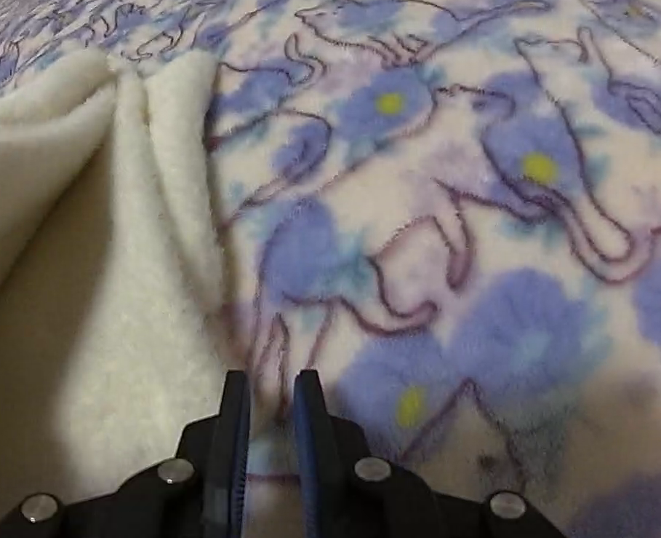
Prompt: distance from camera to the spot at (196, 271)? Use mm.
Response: About 158 mm.

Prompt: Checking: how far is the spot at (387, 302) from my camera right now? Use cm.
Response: 14 cm or so.

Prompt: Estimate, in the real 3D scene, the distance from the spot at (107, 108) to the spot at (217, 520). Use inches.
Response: Approximately 8 in.

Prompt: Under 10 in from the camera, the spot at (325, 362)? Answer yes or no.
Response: Yes.

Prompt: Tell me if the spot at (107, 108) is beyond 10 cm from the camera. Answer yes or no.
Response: Yes.

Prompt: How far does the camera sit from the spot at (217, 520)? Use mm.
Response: Looks like 64 mm.

